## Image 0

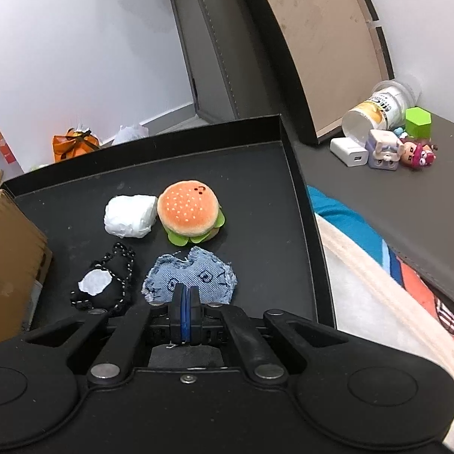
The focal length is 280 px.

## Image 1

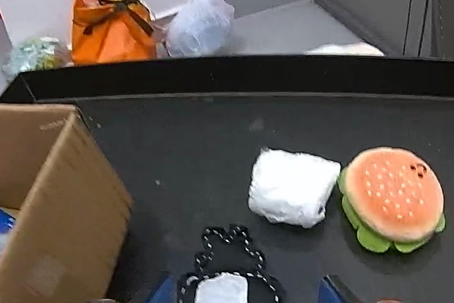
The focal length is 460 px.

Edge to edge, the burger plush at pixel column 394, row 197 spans 5.2 centimetres.
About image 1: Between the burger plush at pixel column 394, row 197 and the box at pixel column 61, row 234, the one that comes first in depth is the box.
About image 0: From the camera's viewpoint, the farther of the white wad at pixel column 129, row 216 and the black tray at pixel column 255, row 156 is the black tray.
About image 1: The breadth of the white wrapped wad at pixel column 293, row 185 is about 4.3 centimetres.
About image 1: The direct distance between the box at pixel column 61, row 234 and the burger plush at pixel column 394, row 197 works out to 16.1 centimetres.
